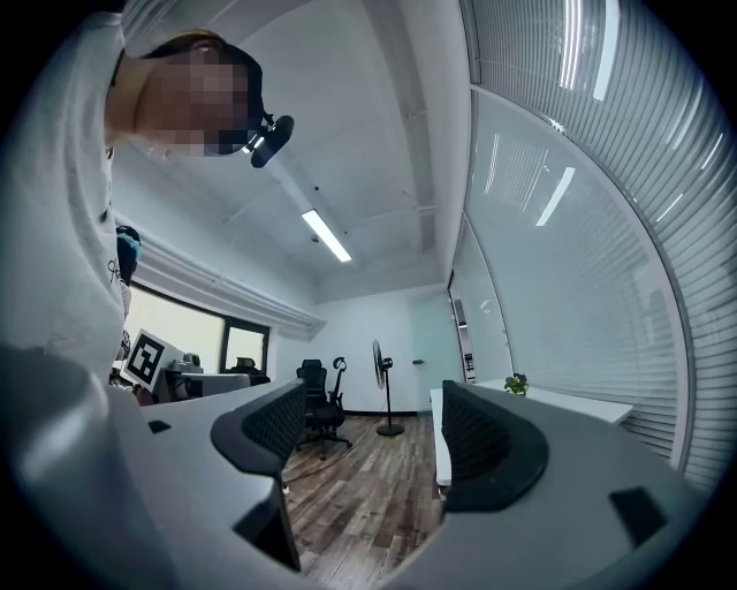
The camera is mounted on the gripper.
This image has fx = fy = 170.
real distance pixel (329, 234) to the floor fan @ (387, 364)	2.13m.
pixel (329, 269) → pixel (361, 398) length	3.06m.
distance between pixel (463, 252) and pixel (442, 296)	1.54m.
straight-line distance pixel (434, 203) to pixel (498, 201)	2.13m.
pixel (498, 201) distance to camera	0.88m.
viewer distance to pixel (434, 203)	2.73m.
